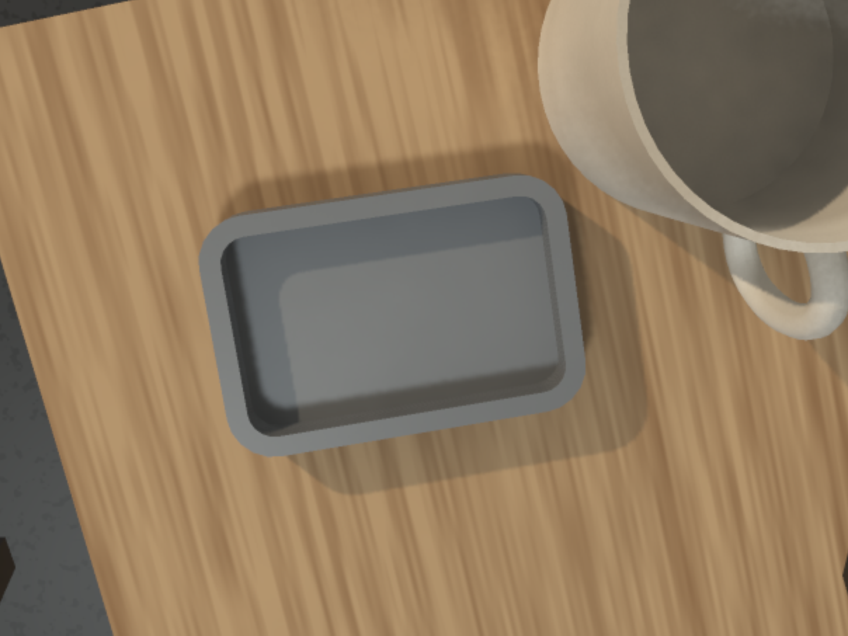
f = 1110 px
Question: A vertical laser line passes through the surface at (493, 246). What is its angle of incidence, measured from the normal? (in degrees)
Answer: 0 degrees

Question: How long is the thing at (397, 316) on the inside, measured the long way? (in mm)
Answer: 100 mm

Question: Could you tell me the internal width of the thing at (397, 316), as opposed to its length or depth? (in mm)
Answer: 63 mm

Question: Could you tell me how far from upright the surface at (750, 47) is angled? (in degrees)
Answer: 90 degrees

